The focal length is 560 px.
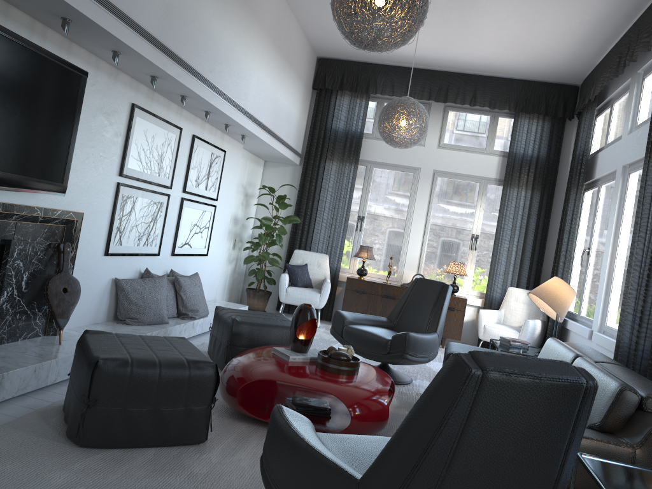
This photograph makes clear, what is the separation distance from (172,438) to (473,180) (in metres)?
5.32

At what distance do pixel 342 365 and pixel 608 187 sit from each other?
378 centimetres

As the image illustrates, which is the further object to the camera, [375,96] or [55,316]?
[375,96]

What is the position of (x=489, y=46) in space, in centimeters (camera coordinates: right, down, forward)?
(173, -185, 596)

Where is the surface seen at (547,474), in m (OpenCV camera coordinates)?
(0.52, 0.60, 1.34)

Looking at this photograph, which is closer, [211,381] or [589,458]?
[589,458]

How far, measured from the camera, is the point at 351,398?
2.80m

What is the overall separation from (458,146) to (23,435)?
5.78 m

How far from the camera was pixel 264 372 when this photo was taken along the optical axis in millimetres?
2914

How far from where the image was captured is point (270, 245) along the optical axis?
7.00 m

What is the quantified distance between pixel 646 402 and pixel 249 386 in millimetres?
2142

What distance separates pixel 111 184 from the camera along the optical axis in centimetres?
388

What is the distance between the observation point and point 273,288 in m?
7.31

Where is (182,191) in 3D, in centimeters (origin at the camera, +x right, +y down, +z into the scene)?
(-127, -26, 498)

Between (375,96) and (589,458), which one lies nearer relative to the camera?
(589,458)

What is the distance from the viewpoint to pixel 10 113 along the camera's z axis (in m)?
2.74

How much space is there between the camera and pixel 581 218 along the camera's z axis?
624 centimetres

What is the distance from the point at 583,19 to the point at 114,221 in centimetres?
429

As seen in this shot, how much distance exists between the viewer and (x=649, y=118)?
15.0 ft

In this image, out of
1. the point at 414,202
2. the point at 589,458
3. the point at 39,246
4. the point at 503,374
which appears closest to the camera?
the point at 503,374

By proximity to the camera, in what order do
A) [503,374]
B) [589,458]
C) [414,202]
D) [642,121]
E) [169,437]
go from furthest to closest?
[414,202] > [642,121] > [169,437] > [589,458] > [503,374]

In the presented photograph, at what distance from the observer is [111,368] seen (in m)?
2.33

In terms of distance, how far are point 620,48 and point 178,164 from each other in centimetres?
409
